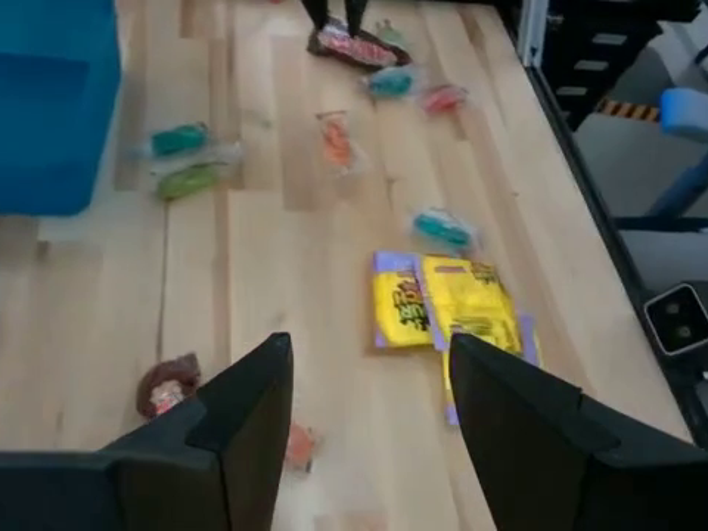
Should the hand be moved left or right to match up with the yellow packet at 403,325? right
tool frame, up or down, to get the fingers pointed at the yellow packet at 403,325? down
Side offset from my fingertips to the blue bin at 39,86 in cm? 25.5 centimetres left
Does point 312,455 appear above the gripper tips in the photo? no
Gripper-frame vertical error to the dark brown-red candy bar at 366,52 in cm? 9.6 centimetres up
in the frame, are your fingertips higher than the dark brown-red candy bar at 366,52 no
